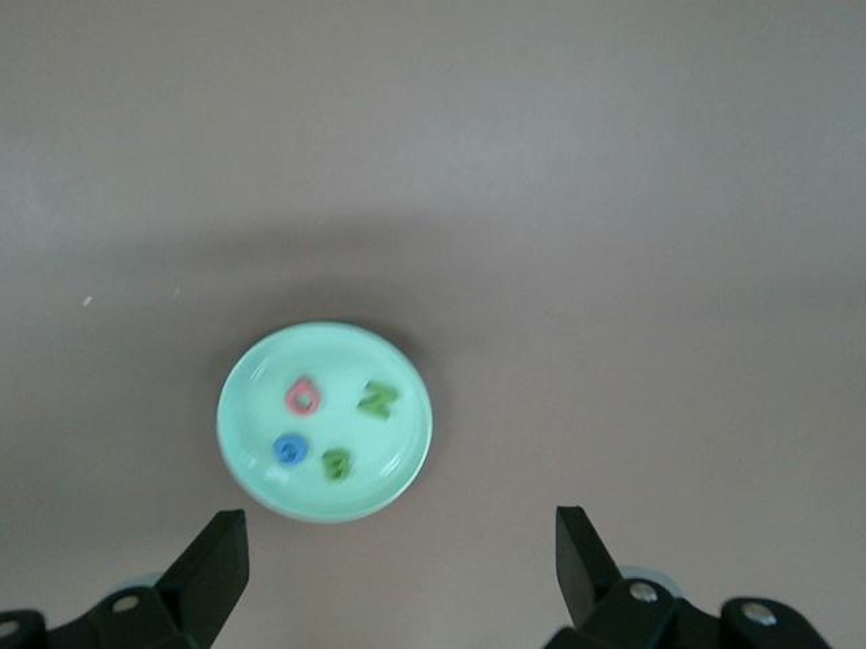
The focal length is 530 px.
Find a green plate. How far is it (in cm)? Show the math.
Pixel: (326, 413)
Opposite edges: (218, 421), (430, 421)
Span in pixels = 430 - 218 = 212 px
Physical span ≈ 20.0 cm
Depth = focal length * physical span / span in pixels = 530 * 20.0 / 212 = 50.0 cm
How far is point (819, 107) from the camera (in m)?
0.467
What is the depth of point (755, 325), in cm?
51.2
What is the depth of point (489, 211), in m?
0.476
